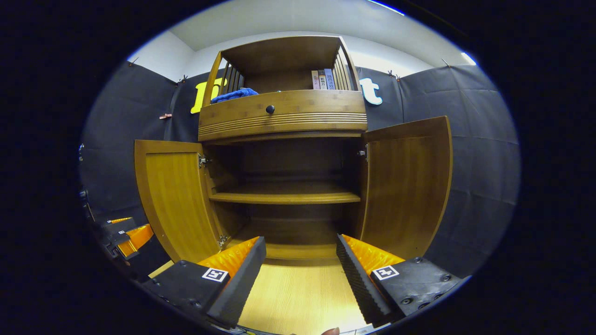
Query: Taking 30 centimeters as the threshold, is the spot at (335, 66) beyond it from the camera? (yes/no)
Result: Yes
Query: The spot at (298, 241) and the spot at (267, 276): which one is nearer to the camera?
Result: spot at (267, 276)
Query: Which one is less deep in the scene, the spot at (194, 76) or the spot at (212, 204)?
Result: spot at (212, 204)
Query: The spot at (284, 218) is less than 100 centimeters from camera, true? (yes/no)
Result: Yes
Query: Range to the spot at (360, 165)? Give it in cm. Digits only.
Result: 47.1
